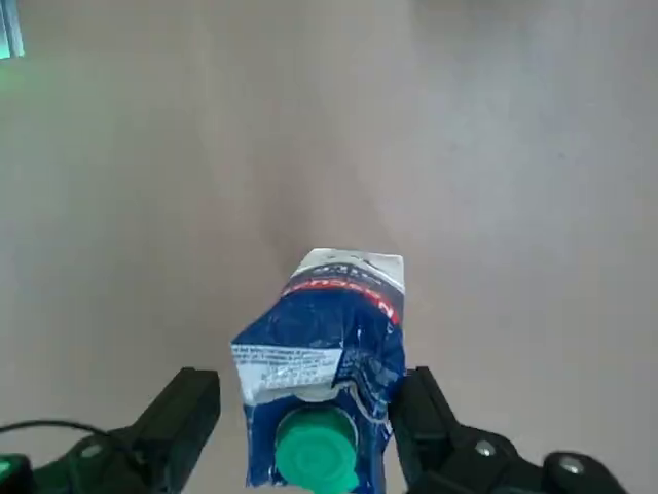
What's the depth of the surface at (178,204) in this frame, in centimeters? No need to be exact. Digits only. 34
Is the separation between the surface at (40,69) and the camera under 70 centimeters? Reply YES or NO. YES
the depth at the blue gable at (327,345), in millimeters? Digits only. 136
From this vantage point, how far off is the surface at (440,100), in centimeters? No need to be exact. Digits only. 30
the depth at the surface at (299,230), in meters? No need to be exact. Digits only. 0.33
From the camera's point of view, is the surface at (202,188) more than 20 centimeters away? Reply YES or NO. YES
